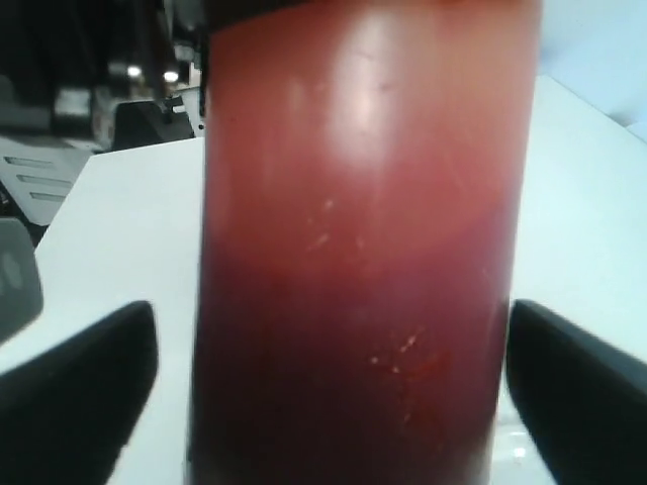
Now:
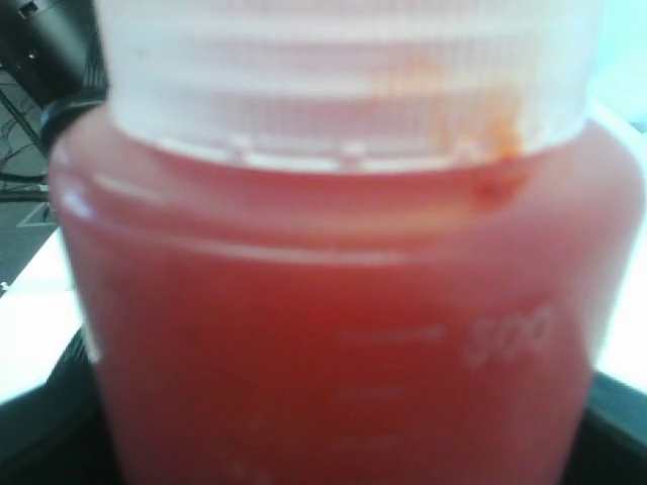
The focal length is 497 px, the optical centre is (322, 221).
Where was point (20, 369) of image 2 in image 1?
out of view
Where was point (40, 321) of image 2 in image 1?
out of view
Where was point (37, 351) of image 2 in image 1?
out of view
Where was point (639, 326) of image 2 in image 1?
out of view
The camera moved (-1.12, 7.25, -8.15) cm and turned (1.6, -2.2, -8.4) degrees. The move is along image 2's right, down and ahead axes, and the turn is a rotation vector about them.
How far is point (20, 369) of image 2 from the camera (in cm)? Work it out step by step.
Same point in image 1: out of view, so can't triangulate
Estimated depth ≈ 37.6 cm
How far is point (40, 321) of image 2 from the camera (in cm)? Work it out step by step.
Same point in image 1: out of view, so can't triangulate
Estimated depth ≈ 41.7 cm
